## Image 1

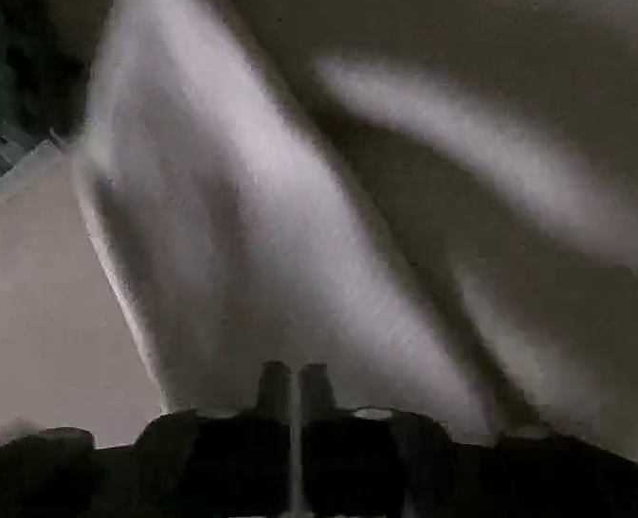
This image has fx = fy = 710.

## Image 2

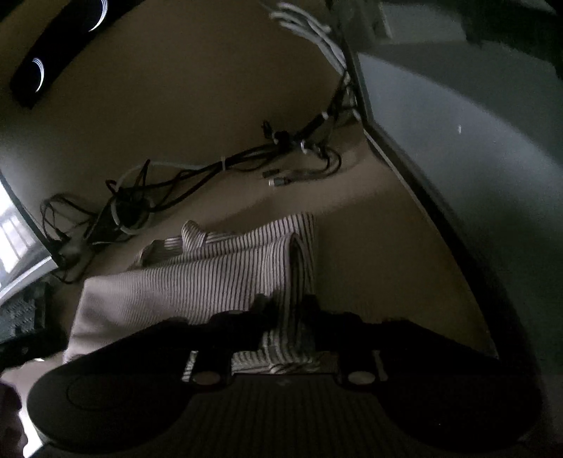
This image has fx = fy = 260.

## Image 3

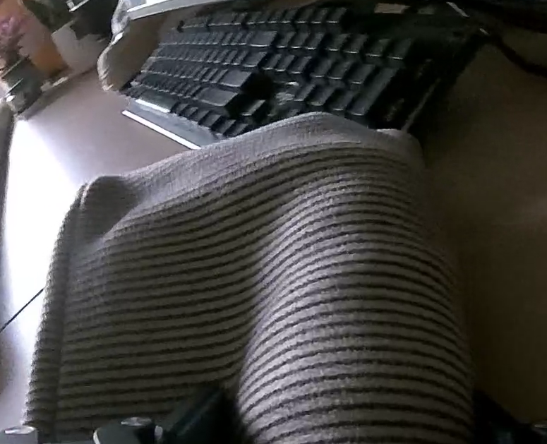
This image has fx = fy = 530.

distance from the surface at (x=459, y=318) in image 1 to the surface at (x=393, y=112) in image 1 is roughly 2.4in
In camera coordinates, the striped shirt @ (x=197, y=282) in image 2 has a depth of 7.0in.
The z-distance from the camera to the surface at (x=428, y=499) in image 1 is 2.9in.
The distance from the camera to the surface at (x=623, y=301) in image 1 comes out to 5.8in.
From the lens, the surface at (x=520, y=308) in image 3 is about 7.8in away.
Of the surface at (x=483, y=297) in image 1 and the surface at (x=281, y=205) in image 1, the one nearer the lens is the surface at (x=483, y=297) in image 1.
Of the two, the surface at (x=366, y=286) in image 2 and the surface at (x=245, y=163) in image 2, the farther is the surface at (x=245, y=163) in image 2.
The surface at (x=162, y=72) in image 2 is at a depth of 10.4in.
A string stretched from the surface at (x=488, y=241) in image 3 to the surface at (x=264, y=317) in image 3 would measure 5.1in.
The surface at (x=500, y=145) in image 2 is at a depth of 3.4in.
